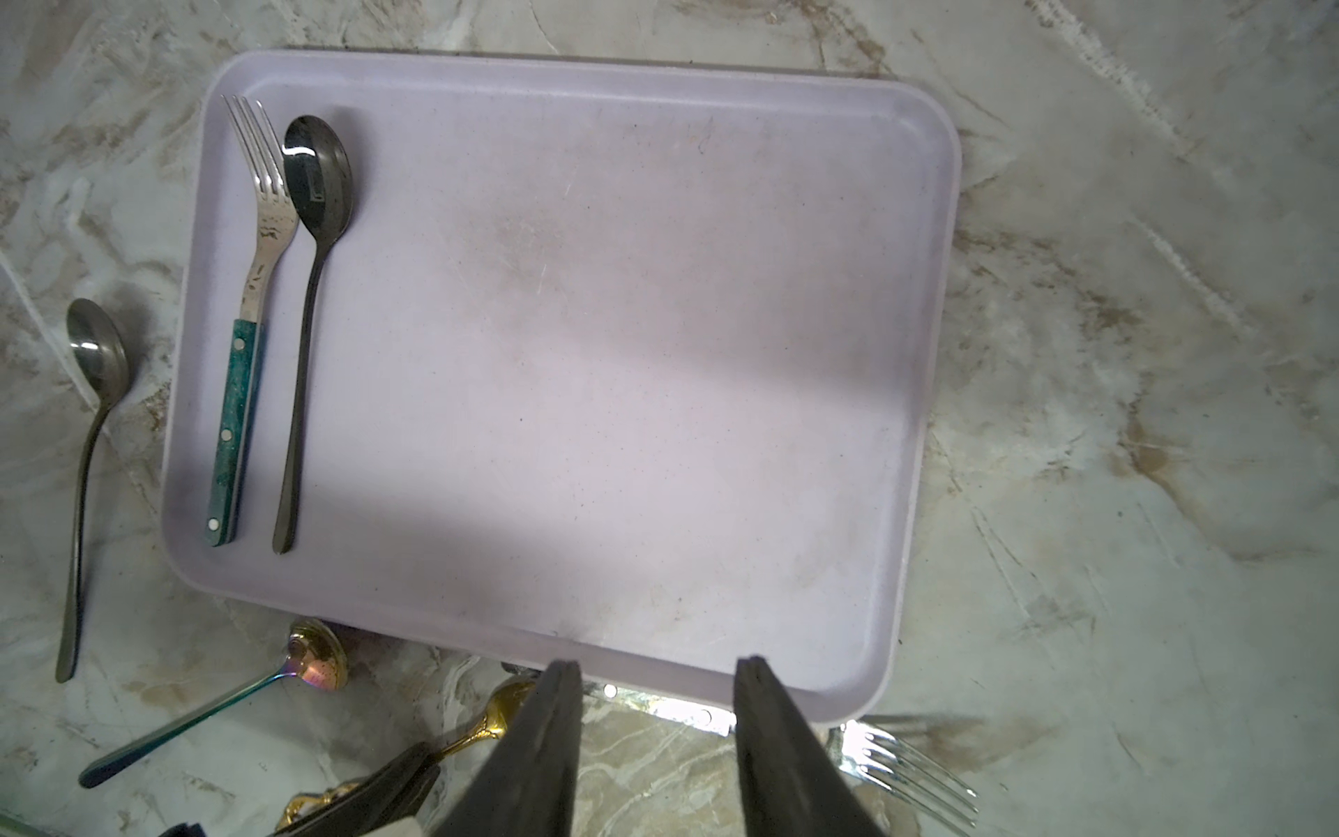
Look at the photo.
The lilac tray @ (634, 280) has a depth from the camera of 23.0 cm.
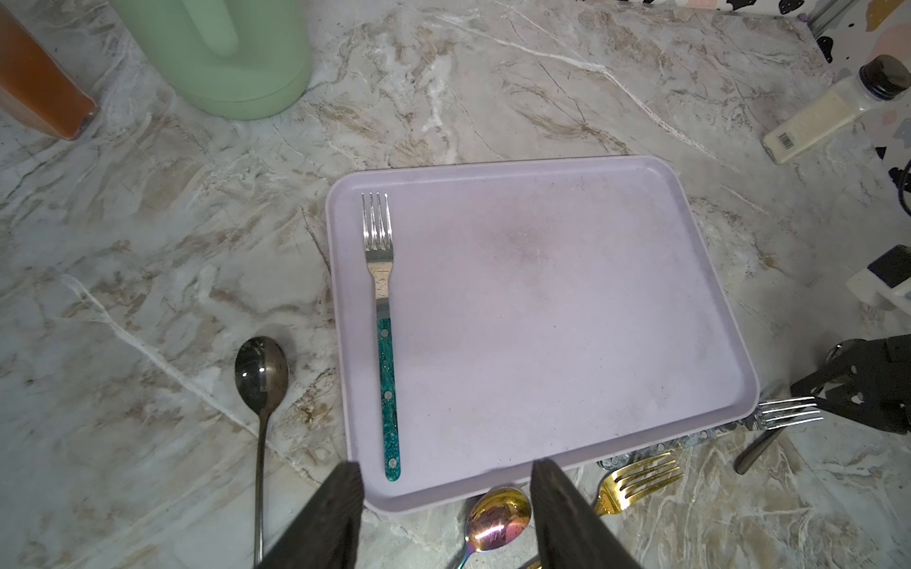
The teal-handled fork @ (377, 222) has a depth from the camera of 28.9 cm.
